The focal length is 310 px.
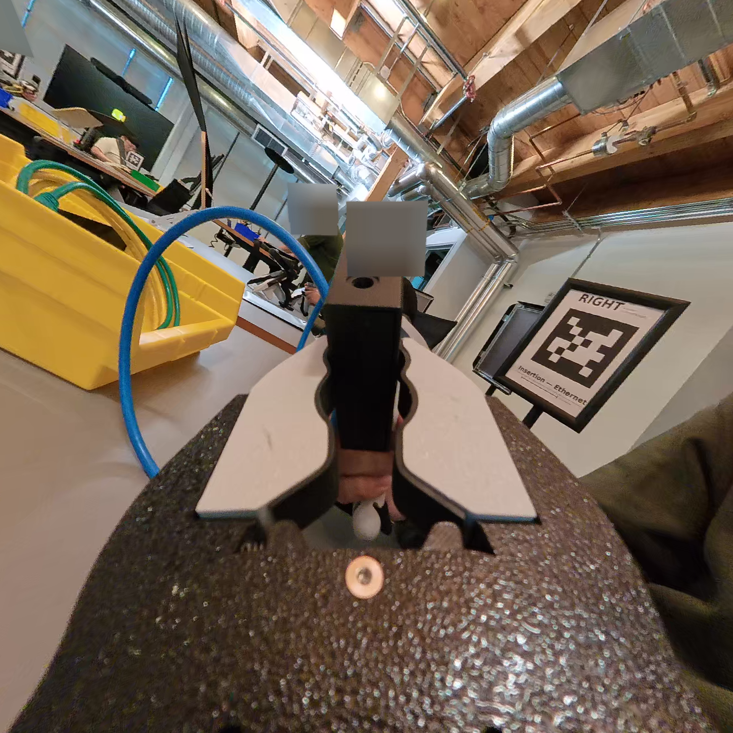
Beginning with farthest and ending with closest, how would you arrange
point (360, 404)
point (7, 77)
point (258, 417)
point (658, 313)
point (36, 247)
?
point (7, 77) → point (658, 313) → point (36, 247) → point (360, 404) → point (258, 417)

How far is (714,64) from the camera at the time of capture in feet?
6.626

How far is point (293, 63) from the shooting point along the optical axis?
3691 mm

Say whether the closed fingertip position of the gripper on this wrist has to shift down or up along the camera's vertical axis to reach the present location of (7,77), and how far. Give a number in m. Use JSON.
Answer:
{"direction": "up", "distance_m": 2.318}

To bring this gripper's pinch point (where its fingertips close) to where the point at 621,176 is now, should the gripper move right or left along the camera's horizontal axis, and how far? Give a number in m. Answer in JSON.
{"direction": "right", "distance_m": 2.507}

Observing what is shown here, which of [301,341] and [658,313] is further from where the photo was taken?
[658,313]

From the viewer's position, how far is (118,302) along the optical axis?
0.200m

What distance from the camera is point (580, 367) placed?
67.4 cm

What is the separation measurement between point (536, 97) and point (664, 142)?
3.449 ft

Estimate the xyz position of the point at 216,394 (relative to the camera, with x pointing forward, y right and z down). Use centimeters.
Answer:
(32.0, -15.6, 3.0)

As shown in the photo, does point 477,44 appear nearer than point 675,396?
No

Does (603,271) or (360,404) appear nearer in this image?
(360,404)

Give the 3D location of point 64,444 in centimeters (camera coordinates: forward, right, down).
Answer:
(17.4, -17.1, 4.4)

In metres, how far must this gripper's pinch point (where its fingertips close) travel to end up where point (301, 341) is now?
0.130

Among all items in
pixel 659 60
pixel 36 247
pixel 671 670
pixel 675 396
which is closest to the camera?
pixel 671 670

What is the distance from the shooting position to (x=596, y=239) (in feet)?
10.315

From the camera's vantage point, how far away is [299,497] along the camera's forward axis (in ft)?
0.218

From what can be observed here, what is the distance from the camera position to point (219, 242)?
4.061m

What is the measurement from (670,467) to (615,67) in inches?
91.15

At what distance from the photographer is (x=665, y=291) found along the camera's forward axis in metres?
2.371

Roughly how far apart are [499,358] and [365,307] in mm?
1169

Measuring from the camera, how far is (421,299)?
1976mm

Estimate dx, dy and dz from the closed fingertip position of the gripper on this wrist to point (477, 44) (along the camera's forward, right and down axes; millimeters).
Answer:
(2609, 993, -2875)

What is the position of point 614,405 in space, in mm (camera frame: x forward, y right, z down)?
(2277, 1839, 287)

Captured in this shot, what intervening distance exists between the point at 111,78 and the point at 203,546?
23.544 feet

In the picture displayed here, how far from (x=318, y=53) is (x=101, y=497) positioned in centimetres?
393.4
